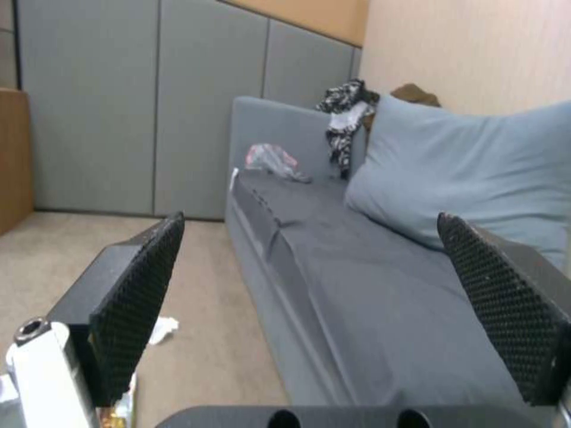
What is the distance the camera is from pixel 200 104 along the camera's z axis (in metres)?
1.613

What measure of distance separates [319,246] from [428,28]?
110.4cm

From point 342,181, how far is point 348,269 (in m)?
1.008

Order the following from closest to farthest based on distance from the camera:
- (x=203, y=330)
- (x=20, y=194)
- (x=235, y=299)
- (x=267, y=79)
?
(x=203, y=330) → (x=235, y=299) → (x=20, y=194) → (x=267, y=79)

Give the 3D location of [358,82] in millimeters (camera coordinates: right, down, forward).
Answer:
(442, -585, 1730)

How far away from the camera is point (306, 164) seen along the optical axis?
1.678 m

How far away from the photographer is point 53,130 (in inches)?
56.11

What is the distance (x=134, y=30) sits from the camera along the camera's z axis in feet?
4.679

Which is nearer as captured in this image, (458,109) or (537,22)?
(537,22)

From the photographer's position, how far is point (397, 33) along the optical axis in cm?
151.7

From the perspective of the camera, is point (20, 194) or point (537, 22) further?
point (20, 194)

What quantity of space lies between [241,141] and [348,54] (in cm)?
81.1

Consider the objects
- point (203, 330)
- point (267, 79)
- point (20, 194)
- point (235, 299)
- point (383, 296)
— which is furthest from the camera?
point (267, 79)

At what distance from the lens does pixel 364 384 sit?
17.53 inches

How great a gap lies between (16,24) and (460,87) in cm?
193.0

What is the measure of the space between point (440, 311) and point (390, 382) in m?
0.229

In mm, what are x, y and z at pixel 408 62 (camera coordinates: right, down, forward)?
(620, -566, 1444)

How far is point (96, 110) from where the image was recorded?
1.460 m

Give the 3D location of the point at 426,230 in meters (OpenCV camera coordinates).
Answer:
(0.453, 0.041, 0.928)

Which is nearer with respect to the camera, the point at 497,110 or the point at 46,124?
the point at 497,110

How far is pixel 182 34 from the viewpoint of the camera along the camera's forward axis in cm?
149.8

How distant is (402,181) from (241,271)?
26.96 inches

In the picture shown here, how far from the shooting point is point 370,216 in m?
1.083
